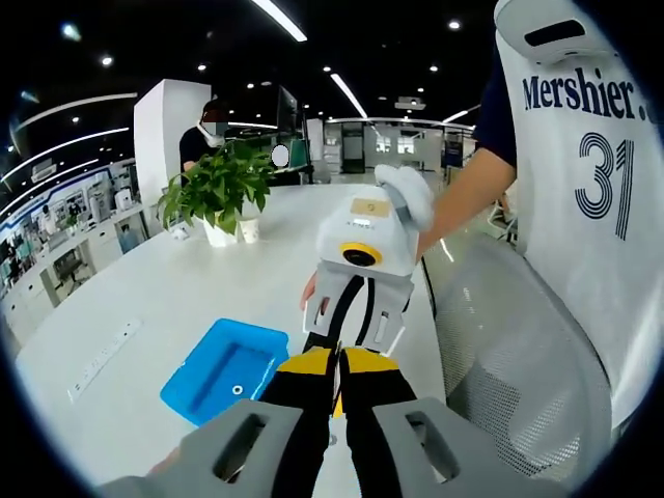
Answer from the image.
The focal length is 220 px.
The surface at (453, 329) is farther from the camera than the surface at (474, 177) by 7.3cm.
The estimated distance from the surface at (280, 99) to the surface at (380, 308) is 167.2cm.
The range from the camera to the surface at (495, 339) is 22.6cm.
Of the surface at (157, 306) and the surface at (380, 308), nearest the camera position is the surface at (380, 308).
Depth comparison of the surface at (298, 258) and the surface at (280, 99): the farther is the surface at (280, 99).
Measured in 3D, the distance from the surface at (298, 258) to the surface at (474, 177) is 45.6cm.
